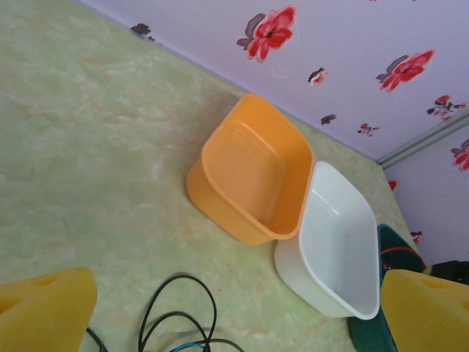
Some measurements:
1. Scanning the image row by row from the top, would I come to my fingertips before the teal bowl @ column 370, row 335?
yes
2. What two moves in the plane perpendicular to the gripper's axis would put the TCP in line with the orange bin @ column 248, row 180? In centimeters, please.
1.4 to the right; 15.8 down
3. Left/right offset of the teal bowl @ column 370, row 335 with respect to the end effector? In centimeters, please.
18.6 to the right
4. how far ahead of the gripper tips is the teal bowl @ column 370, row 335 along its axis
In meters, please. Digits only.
0.175
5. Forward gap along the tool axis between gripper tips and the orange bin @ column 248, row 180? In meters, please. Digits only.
0.330
